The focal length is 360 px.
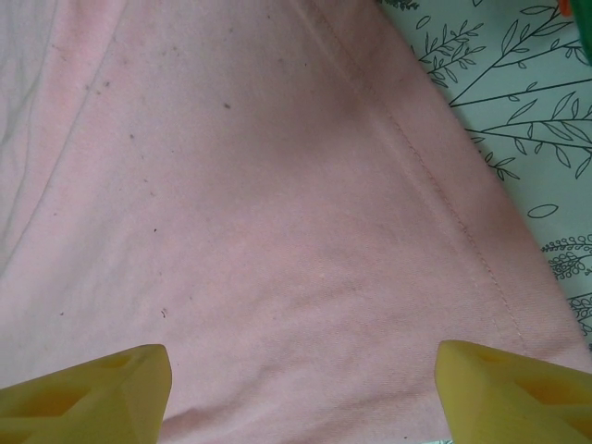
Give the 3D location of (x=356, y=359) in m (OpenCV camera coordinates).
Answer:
(0.024, 0.058, 0.152)

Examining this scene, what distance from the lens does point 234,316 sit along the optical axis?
7.11 inches

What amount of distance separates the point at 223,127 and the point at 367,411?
13.9cm

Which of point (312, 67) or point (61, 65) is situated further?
point (61, 65)

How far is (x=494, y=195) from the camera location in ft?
0.382

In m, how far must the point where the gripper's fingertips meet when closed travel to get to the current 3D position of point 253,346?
0.092

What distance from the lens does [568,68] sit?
0.334ft

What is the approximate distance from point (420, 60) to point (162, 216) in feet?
0.473

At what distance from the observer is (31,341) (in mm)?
294

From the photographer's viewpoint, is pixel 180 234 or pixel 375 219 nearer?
pixel 375 219

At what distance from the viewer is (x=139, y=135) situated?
0.189 m

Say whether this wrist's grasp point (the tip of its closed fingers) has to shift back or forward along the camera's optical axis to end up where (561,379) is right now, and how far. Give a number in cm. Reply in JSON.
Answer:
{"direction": "back", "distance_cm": 2.3}

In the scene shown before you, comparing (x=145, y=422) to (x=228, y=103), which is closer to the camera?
(x=145, y=422)

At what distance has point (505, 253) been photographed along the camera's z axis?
118mm

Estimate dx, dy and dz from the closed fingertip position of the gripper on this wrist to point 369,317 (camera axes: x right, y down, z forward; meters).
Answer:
(0.027, 0.003, 0.052)

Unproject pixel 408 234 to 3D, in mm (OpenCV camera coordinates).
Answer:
(40, 5, 132)

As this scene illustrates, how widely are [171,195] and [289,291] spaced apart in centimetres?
8.0

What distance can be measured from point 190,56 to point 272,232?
8.9 centimetres

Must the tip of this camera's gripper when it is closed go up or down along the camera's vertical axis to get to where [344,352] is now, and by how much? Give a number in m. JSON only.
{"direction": "down", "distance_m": 0.020}

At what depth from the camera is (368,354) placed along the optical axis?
0.149 metres

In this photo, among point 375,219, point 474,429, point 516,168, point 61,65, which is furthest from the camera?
point 61,65

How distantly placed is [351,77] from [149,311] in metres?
0.171

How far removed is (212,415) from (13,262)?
0.210 metres

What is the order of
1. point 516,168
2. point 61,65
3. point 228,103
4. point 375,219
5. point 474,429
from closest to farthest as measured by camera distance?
1. point 474,429
2. point 516,168
3. point 375,219
4. point 228,103
5. point 61,65

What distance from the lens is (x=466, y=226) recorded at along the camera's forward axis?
0.400 feet

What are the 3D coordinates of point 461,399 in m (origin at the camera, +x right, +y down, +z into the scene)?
(0.037, 0.040, 0.081)

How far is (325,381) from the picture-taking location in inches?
6.36
